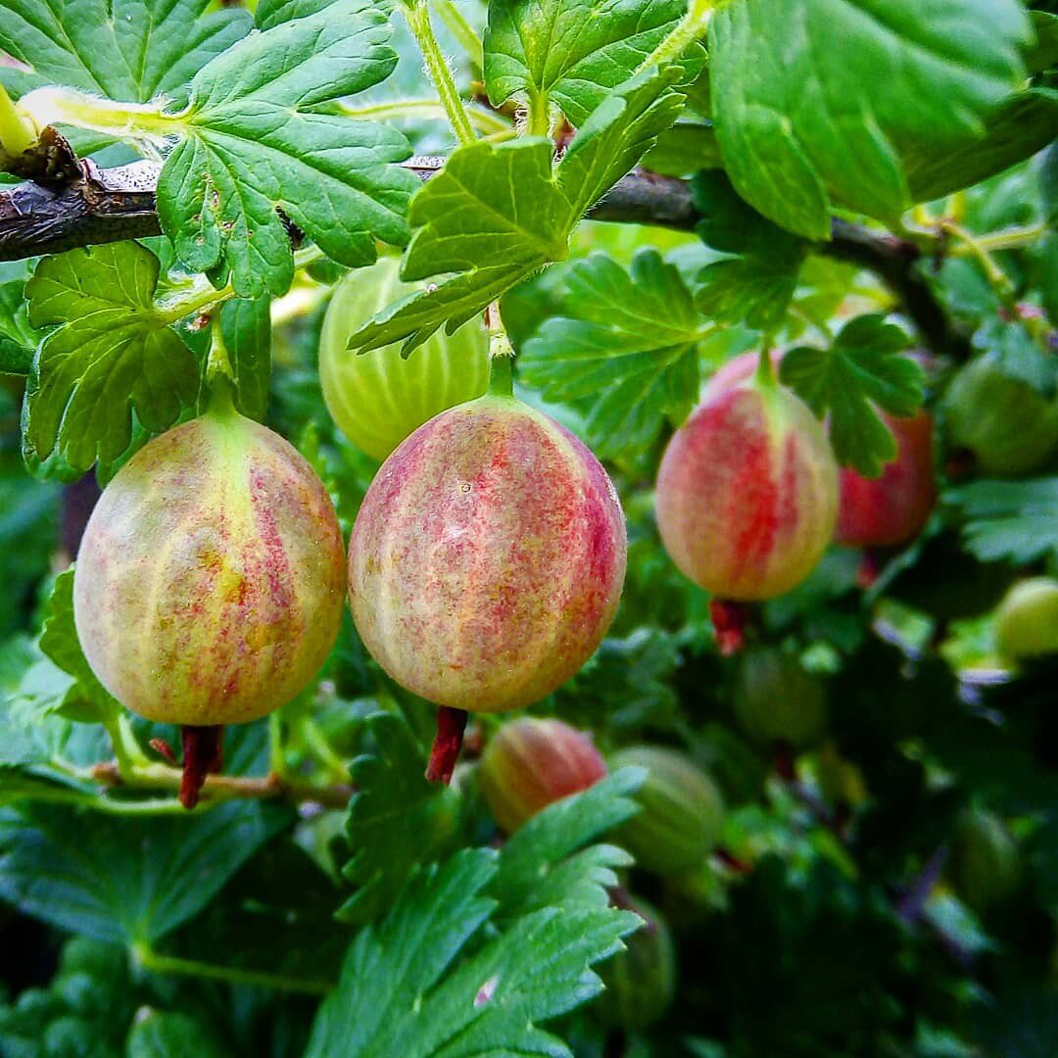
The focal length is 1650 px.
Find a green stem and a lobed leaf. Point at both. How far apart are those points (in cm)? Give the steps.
Green stem: pixel (225, 974), depth ≈ 18.1 cm
Lobed leaf: pixel (102, 357), depth ≈ 13.6 cm
Gap across the image ≈ 6.3 cm
Depth gap = 18.1 − 13.6 = 4.5 cm
Total distance = √(gap across the image² + depth gap²) = √(6.3² + 4.5²) = 7.7 cm
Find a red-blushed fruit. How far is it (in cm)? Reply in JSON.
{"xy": [210, 577], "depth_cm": 12.9}
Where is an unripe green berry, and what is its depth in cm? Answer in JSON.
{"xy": [392, 375], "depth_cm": 15.0}
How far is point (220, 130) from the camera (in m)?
0.128
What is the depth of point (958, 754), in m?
0.227
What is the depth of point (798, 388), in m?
0.179
